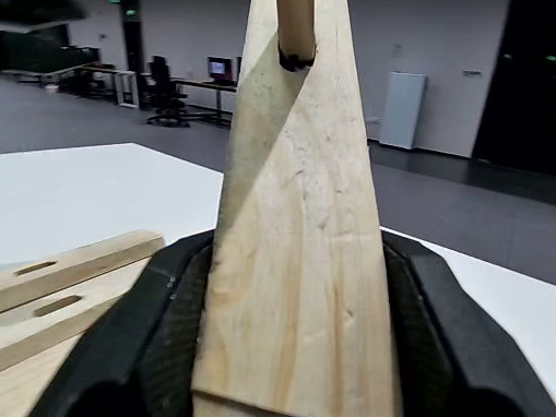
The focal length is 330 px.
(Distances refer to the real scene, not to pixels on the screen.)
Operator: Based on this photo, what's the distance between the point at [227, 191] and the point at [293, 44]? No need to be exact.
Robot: 5 centimetres.
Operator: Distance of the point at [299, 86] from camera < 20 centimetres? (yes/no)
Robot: Yes.
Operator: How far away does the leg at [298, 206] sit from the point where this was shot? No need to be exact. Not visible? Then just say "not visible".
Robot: 8 centimetres.
